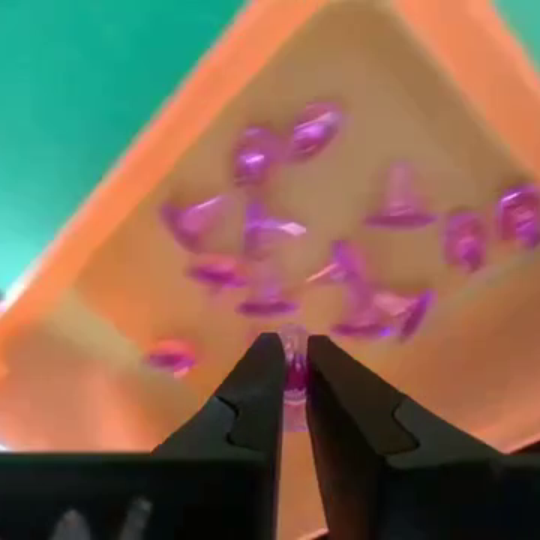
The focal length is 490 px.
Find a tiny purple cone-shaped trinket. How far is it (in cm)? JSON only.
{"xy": [521, 212], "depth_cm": 16.6}
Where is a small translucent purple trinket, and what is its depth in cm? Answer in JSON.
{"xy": [321, 117], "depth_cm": 16.4}
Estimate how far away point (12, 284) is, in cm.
22.2
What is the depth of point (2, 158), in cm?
19.3
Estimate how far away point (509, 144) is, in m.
0.157
